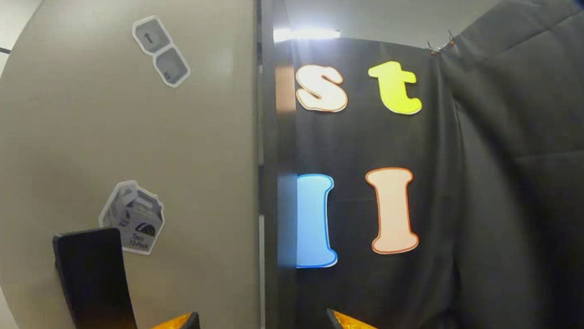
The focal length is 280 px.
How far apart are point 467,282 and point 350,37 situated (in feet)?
3.78

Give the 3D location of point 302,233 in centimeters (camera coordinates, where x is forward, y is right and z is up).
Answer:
(71.4, 3.2, -21.4)

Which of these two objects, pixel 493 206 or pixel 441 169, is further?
pixel 441 169

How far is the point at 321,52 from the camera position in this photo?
97.7 cm

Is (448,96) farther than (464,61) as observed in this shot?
Yes

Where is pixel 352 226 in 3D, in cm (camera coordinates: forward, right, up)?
(77.9, 18.6, -20.6)

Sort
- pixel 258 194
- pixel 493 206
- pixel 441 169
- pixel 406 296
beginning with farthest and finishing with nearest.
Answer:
pixel 441 169
pixel 406 296
pixel 493 206
pixel 258 194

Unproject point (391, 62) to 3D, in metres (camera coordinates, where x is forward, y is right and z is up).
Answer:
(1.000, 0.419, 0.492)

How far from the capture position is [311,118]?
870 mm

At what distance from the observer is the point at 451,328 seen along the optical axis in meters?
0.64

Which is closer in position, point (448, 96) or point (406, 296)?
point (406, 296)

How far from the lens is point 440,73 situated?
3.174ft

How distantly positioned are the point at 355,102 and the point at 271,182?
731 mm

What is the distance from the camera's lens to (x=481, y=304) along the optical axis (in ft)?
1.78

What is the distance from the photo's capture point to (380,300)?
28.67 inches

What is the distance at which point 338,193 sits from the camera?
2.634ft

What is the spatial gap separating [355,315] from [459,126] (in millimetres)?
827

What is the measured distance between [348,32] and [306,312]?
1.26 m

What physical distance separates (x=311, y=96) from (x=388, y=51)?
47.8 cm

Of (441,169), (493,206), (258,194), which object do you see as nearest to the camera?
(258,194)

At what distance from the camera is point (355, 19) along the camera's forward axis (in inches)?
43.54

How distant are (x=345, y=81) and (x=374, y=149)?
30.6 centimetres

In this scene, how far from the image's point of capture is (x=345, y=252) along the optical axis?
75.4 centimetres
